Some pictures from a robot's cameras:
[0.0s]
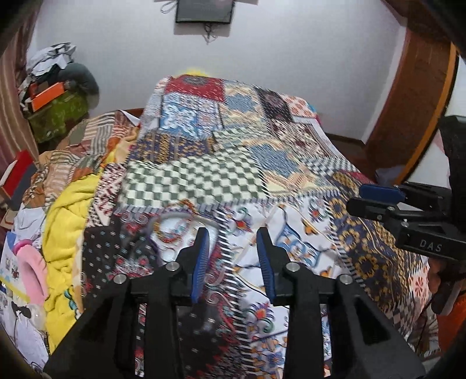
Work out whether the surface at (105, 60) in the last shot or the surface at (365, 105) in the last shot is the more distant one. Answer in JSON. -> {"estimate": "surface at (365, 105) in the last shot"}
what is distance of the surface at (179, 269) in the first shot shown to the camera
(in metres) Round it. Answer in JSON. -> {"estimate_m": 0.08}
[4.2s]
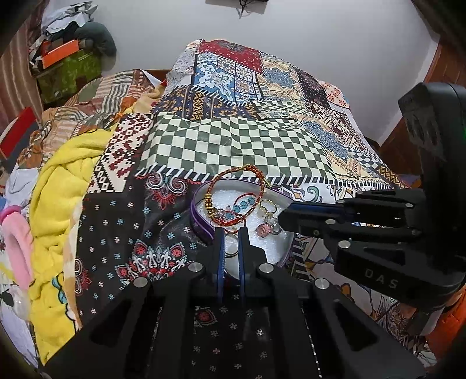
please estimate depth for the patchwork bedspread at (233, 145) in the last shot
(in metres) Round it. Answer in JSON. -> {"estimate_m": 0.22}
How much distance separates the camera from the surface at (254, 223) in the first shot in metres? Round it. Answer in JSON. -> {"estimate_m": 0.27}
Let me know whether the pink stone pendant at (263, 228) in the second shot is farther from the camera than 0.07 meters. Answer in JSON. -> {"estimate": true}
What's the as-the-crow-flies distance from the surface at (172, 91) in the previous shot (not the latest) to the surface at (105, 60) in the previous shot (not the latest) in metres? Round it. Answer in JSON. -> {"estimate_m": 1.11}
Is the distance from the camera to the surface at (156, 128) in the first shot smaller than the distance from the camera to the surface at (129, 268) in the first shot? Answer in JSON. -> {"estimate": false}
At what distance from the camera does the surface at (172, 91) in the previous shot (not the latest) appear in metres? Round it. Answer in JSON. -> {"estimate_m": 0.56}
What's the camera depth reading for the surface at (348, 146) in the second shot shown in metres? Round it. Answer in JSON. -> {"estimate_m": 0.43}
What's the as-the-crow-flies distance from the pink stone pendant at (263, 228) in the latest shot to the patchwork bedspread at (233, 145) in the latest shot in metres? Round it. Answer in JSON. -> {"estimate_m": 0.12}
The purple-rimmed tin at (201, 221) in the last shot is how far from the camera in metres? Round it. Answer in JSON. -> {"estimate_m": 0.15}
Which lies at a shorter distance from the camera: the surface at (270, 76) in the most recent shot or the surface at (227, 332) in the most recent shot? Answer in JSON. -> {"estimate": "surface at (227, 332) in the most recent shot"}
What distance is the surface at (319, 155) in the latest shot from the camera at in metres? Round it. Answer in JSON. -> {"estimate_m": 0.24}
